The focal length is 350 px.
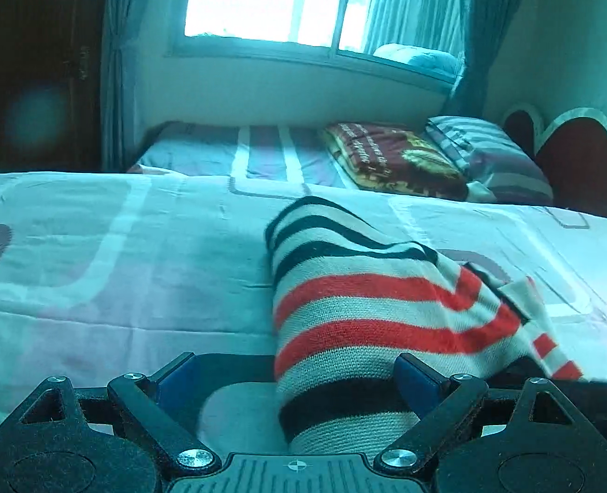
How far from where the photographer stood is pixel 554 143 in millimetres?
1448

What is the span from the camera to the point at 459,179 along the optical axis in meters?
1.299

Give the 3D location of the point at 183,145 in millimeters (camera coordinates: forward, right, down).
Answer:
(1408, -512, -442)

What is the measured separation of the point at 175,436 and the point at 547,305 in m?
0.441

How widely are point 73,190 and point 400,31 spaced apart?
3.257m

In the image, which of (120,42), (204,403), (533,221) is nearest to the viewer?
(204,403)

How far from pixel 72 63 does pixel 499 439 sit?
7.074 ft

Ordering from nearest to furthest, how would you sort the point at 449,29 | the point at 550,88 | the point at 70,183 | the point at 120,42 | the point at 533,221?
the point at 70,183 < the point at 533,221 < the point at 120,42 < the point at 550,88 < the point at 449,29

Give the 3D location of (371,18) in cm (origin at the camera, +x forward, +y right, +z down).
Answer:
(262.3, 61.8, -207.4)

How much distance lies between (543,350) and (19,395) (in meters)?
0.409

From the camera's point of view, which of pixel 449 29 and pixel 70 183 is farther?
pixel 449 29

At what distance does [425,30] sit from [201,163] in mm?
2752

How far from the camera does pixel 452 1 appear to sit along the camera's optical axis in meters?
2.397

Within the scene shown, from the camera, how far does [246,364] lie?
0.234 meters

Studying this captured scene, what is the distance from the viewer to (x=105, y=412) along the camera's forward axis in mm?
81

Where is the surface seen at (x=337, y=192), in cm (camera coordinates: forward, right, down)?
(50.2, 4.9, -7.9)

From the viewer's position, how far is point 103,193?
40.2 cm

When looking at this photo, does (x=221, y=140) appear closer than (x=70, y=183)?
No

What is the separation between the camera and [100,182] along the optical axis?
0.428 meters

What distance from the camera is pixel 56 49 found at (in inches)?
52.56

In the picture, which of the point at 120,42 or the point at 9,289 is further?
the point at 120,42

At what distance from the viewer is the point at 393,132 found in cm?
152.9

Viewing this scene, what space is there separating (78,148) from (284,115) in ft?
3.949
